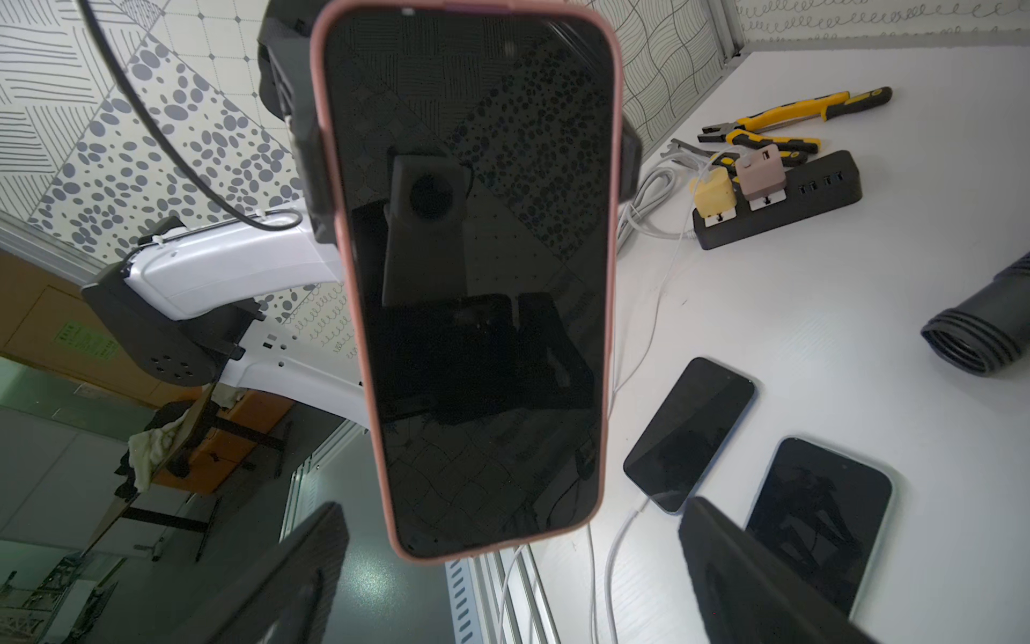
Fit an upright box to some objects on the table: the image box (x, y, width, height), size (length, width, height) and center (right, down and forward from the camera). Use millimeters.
black power strip: [693, 150, 169, 100], [157, 44, 34], [303, -121, 428] mm

